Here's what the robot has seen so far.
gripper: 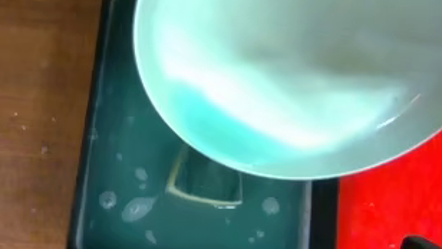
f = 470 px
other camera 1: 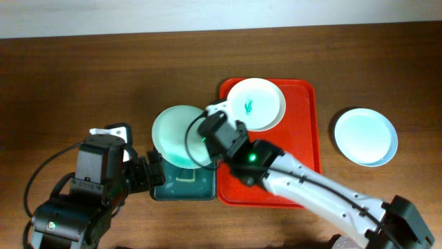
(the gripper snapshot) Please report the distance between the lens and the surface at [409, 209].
0.405 meters
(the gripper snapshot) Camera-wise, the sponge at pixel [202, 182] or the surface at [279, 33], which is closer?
the surface at [279, 33]
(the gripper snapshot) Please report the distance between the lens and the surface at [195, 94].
0.264 meters
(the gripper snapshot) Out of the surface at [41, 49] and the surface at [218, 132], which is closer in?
the surface at [218, 132]
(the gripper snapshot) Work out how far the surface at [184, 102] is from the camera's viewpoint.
0.262 meters
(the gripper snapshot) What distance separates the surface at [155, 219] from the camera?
0.342 meters
